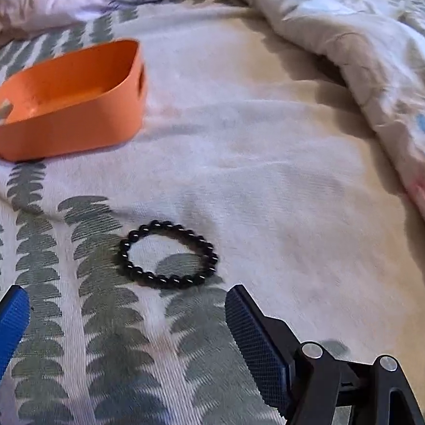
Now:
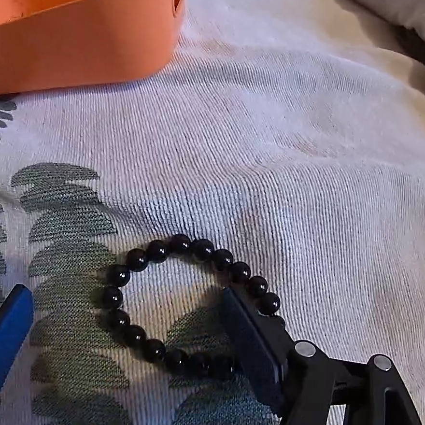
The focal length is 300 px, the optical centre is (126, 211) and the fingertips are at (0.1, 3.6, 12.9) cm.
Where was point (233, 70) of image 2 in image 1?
[180, 126]
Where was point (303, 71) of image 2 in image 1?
[226, 117]
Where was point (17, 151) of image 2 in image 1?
[56, 192]
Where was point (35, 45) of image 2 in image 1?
[53, 128]
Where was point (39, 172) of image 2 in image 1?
[74, 201]
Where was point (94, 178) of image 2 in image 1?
[106, 200]
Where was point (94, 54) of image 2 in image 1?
[94, 130]
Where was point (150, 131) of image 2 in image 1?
[133, 171]
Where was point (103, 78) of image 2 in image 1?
[101, 144]
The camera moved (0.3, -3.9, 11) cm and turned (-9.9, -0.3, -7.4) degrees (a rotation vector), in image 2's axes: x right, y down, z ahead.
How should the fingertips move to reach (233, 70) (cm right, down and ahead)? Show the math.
Same point in image 1: (180, 126)
Lens distortion: too large to triangulate
Estimated depth ≈ 16.5 cm
Right of the camera ≈ 6.7 cm
Down from the camera ≈ -8.8 cm
From the fingertips = (right, down, depth) - fingertips = (6.7, -8.8, 16.5) - (0.1, 3.6, 12.9) = (6.6, -12.4, 3.6) cm
Would the fingertips close on that exact spot? no
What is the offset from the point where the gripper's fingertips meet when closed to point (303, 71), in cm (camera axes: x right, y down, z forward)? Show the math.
Same point in image 1: (226, 117)
Lens distortion: too large to triangulate
Estimated depth ≈ 15.9 cm
Right of the camera ≈ 11.9 cm
Down from the camera ≈ -9.4 cm
From the fingertips = (right, down, depth) - fingertips = (11.9, -9.4, 15.9) - (0.1, 3.6, 12.9) = (11.8, -13.0, 3.0) cm
Would the fingertips close on that exact spot? no
